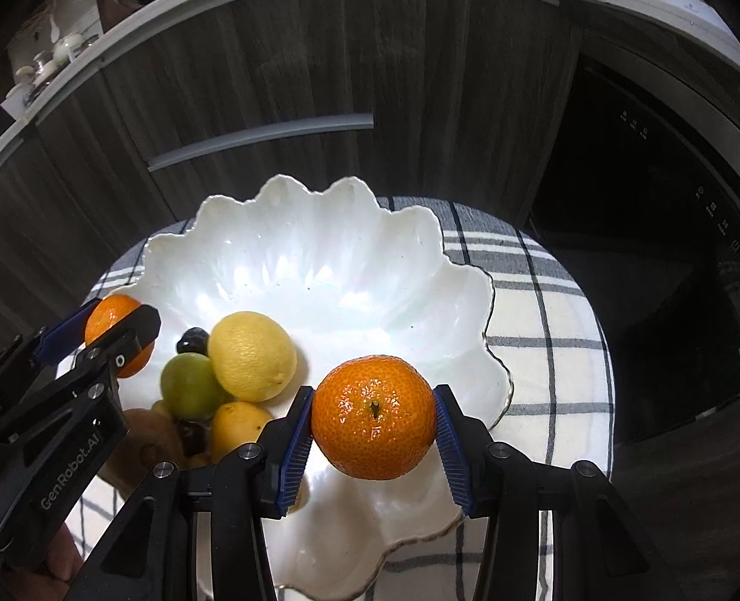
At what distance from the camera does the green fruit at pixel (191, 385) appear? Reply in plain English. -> The green fruit at pixel (191, 385) appears at a camera distance of 16.4 centimetres.
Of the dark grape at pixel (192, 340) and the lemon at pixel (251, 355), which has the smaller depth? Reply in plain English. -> Of the dark grape at pixel (192, 340) and the lemon at pixel (251, 355), the lower depth value goes to the lemon.
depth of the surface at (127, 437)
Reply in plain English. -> The image puts the surface at (127, 437) at a depth of 11.3 centimetres.
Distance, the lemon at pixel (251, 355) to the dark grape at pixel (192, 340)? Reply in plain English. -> The vector from the lemon at pixel (251, 355) to the dark grape at pixel (192, 340) has a length of 7.5 centimetres.
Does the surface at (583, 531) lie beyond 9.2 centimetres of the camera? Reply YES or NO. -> NO
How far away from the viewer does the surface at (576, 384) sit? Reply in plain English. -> Looking through the camera, the surface at (576, 384) is about 19.2 centimetres away.
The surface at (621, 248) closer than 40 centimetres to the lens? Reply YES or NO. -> NO
